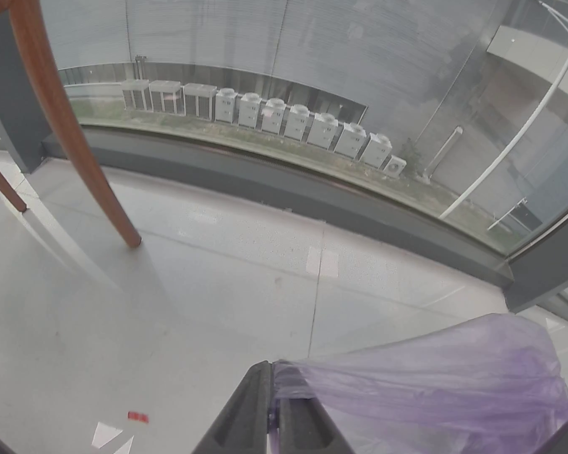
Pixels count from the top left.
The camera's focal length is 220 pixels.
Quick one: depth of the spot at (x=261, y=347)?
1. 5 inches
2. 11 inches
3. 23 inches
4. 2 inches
2
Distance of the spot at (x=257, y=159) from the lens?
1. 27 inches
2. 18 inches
2
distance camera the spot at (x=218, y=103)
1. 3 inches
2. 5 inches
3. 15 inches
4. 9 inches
3
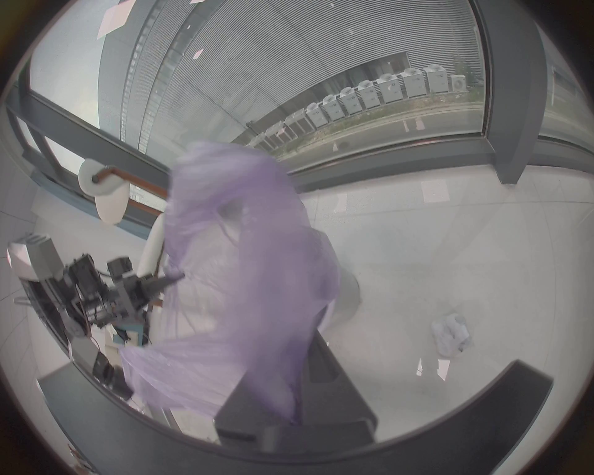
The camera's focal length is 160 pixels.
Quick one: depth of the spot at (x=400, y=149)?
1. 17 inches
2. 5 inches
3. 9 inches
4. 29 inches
1
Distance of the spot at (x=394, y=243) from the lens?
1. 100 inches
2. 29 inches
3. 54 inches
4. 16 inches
4
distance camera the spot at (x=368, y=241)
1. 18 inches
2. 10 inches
1
